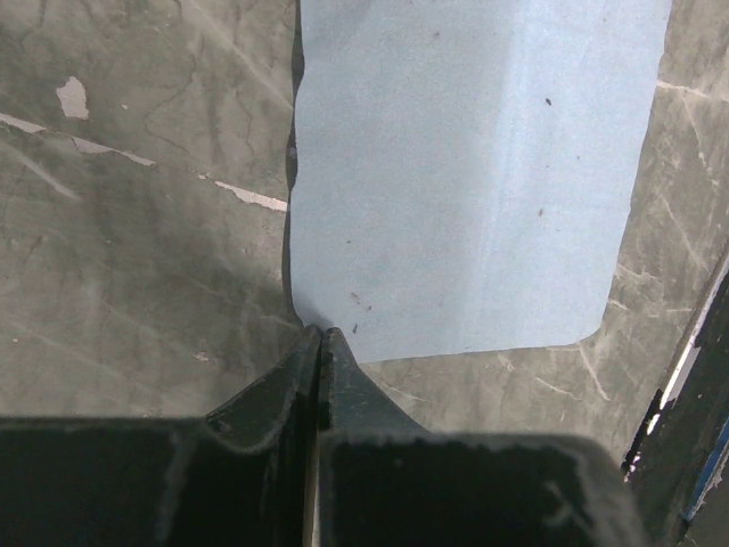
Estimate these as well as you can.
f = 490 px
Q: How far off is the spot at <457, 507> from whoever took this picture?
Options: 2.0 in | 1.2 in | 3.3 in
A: 1.2 in
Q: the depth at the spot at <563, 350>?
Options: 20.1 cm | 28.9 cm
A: 20.1 cm
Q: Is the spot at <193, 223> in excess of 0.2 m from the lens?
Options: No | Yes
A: No
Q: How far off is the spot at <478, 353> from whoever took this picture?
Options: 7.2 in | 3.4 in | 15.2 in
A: 7.2 in
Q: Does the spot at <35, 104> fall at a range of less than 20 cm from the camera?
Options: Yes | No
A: Yes
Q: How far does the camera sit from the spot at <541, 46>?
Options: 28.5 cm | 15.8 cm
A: 15.8 cm
